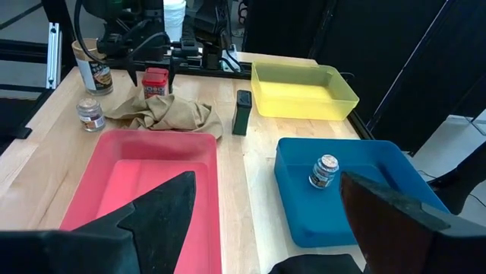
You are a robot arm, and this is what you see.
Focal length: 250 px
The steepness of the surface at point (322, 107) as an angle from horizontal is 88 degrees.
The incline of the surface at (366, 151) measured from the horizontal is 82 degrees.
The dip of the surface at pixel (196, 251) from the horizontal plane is 1 degree.
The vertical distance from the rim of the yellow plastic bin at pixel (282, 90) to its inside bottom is 6.4 cm.
